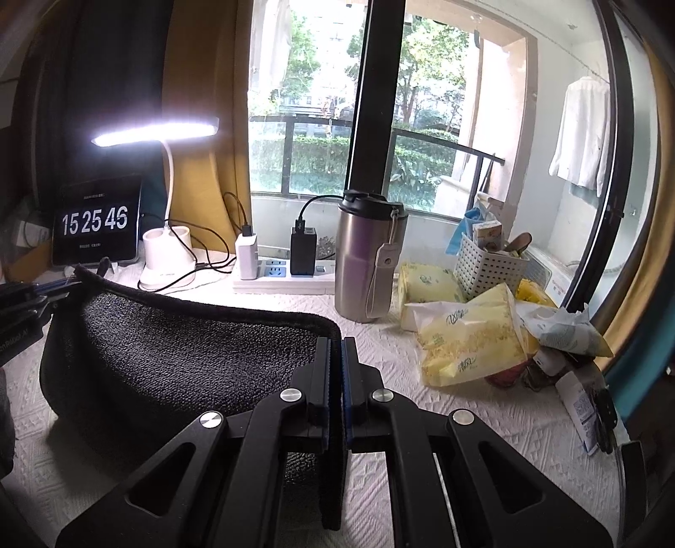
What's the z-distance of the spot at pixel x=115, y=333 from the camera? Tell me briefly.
Its depth is about 13.0 centimeters.
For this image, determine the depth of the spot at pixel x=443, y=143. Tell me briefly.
Its depth is about 174.7 centimeters.
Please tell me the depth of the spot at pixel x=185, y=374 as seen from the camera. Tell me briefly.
It's 11.5 centimeters away.
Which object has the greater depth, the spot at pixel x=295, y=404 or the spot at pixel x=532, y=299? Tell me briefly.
The spot at pixel x=532, y=299, by depth.
